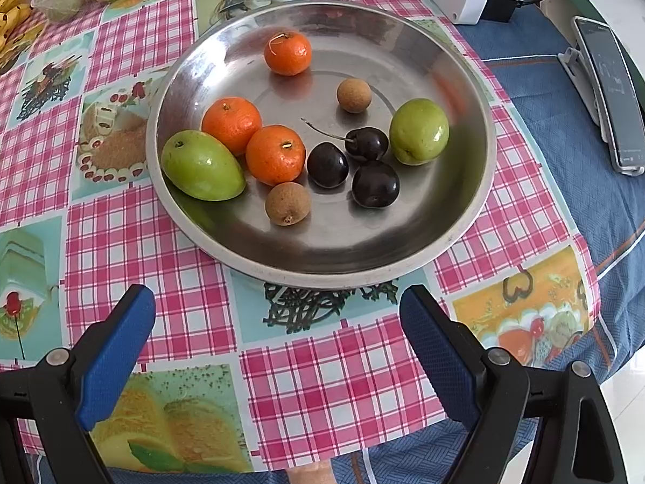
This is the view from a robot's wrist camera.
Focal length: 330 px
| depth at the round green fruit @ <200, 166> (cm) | 18.2 |
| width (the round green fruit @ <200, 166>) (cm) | 3.6 |
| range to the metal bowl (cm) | 19.4 |
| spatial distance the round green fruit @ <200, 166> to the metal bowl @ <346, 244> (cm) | 9.7 |
